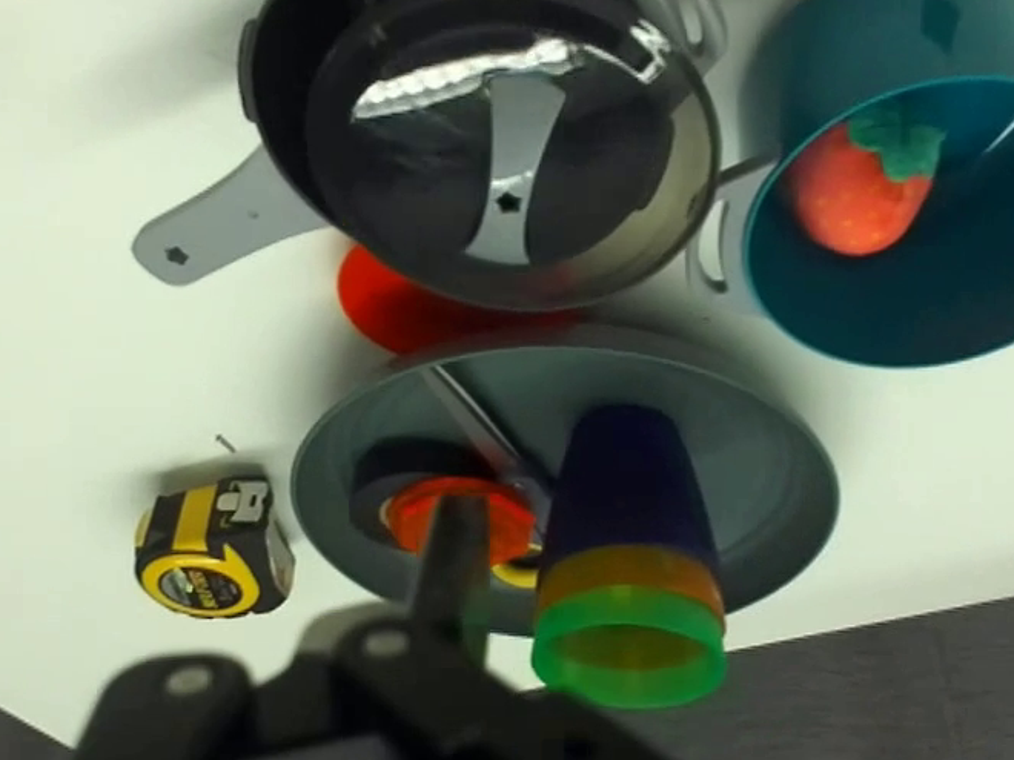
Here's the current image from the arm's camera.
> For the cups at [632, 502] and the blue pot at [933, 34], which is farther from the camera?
the cups
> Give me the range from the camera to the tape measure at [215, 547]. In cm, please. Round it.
54 centimetres
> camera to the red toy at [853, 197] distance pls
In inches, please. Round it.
14 inches
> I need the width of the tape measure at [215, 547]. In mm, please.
73 millimetres
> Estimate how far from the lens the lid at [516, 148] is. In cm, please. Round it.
30 centimetres
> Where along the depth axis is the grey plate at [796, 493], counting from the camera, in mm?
521 millimetres
